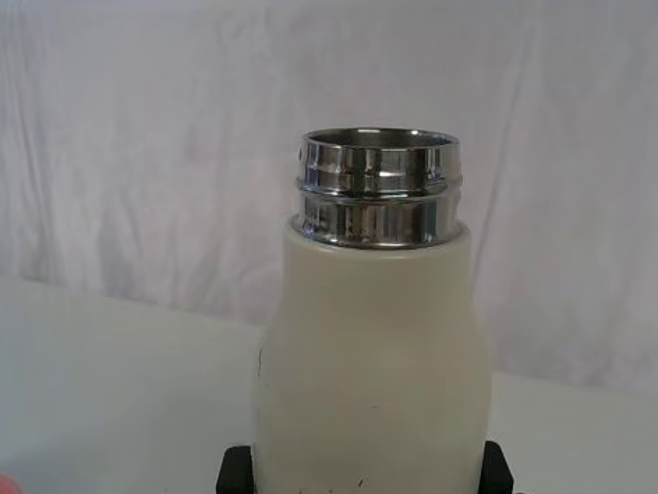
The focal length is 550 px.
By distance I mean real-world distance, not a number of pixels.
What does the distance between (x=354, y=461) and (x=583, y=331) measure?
0.41 m

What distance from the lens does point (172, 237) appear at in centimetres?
62.5

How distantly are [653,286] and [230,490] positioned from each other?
0.42 meters

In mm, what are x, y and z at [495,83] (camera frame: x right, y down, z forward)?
(135, -132, 449)

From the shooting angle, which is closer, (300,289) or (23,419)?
(300,289)

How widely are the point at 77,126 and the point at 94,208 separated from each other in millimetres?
94

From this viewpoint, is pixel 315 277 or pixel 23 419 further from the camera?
pixel 23 419

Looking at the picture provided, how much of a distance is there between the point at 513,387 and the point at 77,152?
533 millimetres

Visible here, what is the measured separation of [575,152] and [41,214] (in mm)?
609

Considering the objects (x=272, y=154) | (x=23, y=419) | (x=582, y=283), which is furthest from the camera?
(x=272, y=154)

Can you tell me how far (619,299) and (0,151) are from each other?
0.71m

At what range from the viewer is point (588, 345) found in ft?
1.57

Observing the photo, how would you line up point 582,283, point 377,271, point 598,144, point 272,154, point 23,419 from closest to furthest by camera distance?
point 377,271
point 23,419
point 598,144
point 582,283
point 272,154

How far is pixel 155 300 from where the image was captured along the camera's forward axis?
660 mm

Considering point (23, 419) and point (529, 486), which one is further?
point (23, 419)

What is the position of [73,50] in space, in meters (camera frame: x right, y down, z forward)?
(-0.275, -0.210, 0.607)

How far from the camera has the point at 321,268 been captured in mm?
125

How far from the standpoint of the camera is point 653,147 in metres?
0.42

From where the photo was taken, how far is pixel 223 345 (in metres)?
0.50

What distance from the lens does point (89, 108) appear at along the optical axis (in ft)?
2.03

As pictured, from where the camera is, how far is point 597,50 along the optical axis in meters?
0.42

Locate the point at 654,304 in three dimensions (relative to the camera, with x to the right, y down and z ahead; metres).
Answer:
(0.272, 0.048, 0.448)

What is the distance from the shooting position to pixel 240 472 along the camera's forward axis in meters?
0.16
